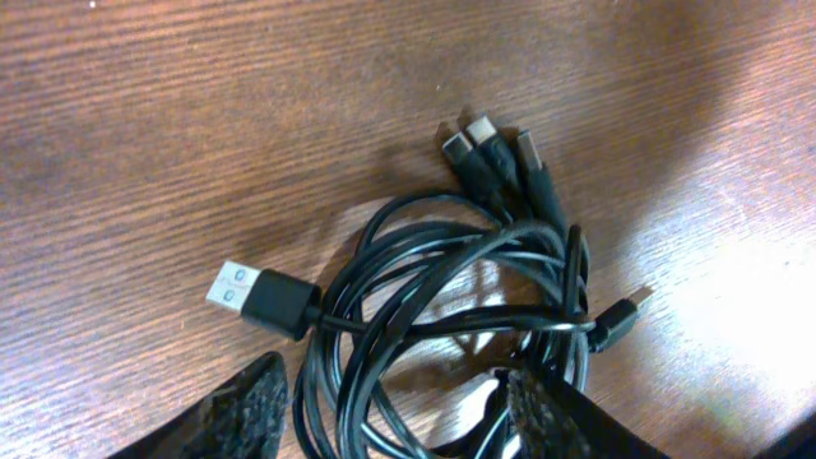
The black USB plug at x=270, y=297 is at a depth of 11 cm.
